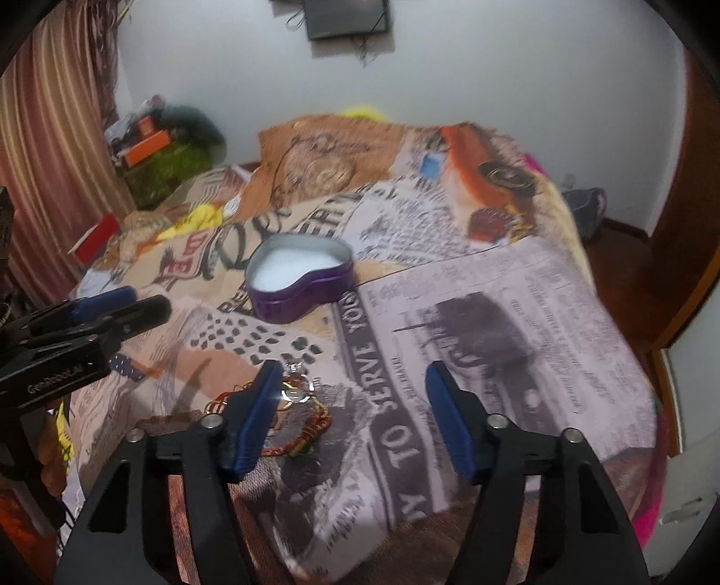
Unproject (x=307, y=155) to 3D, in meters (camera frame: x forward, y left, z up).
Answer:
(0.613, 0.105, 0.347)

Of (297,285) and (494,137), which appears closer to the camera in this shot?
(297,285)

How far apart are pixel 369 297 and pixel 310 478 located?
168 millimetres

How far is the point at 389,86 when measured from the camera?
109.4 centimetres

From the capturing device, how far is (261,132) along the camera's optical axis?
2.257ft

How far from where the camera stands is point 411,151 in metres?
0.58

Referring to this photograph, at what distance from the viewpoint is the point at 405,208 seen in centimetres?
35.5

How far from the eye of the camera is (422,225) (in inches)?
12.72

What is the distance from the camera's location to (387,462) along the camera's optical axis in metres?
0.12

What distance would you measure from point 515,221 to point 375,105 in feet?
4.09

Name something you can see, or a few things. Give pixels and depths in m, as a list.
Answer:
- newspaper-print bedspread (518, 315): 0.208 m

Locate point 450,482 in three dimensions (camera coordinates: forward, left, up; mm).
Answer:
(120, -54, -100)

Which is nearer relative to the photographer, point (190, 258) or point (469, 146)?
point (190, 258)

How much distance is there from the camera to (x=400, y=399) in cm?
16.6

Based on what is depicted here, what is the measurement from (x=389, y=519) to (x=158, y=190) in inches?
71.85

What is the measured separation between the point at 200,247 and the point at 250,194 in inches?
14.62

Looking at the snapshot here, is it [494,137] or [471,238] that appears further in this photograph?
[494,137]

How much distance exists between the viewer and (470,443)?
66 mm
